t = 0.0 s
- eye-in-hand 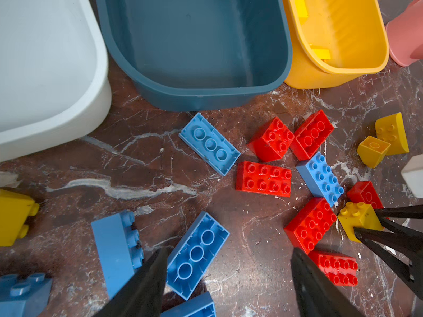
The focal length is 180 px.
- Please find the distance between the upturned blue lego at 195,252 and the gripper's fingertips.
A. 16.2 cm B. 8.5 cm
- B.
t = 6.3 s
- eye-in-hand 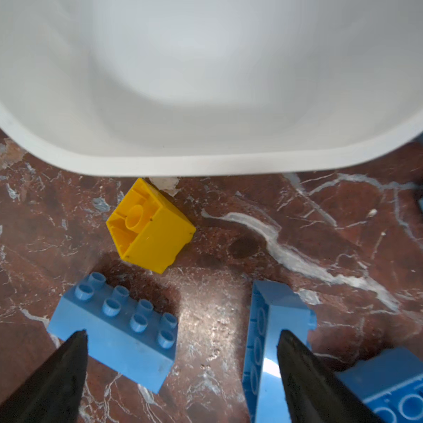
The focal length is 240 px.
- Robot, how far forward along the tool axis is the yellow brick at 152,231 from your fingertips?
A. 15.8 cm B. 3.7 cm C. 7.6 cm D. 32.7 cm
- B.
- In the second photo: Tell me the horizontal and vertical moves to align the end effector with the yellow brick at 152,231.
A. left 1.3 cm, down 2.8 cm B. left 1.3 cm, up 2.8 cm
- B.
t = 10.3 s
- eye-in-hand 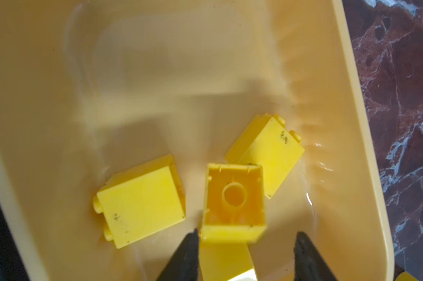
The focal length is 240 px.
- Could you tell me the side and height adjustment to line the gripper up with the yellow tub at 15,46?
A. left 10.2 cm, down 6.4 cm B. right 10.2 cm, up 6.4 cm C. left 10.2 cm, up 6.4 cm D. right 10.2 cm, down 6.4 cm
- C.
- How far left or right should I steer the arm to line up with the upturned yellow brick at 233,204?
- Left 0.6 cm.
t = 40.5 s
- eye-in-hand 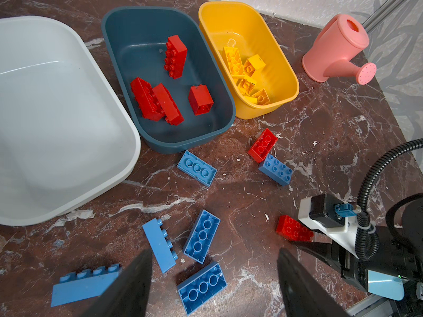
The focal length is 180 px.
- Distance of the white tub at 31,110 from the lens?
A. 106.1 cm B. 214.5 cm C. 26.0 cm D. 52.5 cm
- C.
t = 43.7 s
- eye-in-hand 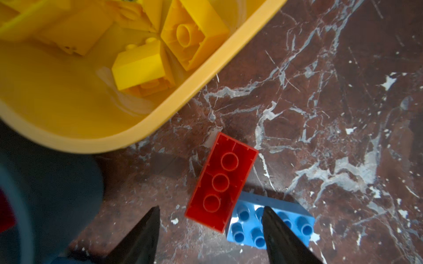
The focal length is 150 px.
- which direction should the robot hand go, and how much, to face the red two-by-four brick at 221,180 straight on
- Right 0.9 cm, up 0.7 cm.
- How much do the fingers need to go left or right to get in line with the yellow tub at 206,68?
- Left 0.1 cm.
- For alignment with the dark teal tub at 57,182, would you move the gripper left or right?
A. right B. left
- B.
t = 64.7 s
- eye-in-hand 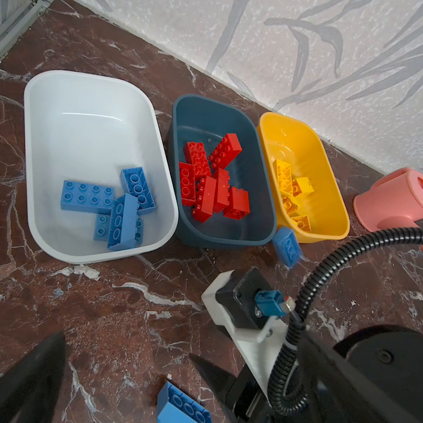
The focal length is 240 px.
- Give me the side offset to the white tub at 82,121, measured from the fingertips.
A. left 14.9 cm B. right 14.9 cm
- A.
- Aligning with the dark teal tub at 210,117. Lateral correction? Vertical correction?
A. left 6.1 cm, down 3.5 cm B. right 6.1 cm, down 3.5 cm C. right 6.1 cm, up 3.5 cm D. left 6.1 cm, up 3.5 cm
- C.
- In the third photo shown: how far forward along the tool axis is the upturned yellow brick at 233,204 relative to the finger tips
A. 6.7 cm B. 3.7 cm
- B.
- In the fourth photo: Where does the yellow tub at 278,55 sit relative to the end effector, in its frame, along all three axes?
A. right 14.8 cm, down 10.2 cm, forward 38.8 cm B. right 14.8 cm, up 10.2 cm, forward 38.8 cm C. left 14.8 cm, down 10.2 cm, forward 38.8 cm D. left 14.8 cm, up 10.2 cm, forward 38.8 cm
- B.
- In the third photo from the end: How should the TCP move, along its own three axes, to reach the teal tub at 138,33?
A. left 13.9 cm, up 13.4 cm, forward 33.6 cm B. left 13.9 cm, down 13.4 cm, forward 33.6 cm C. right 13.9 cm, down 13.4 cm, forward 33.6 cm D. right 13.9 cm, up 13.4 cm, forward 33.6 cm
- A.
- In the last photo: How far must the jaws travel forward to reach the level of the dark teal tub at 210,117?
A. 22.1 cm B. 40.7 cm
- B.
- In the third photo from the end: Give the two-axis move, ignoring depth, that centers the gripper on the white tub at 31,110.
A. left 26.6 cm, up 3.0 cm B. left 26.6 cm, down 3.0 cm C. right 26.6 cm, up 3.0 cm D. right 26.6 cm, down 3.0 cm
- A.
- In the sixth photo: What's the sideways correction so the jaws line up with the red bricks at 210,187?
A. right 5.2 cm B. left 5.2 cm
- A.
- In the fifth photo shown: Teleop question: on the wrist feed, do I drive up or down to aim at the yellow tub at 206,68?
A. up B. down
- A.
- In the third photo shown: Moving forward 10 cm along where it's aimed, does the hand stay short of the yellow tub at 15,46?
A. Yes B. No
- B.
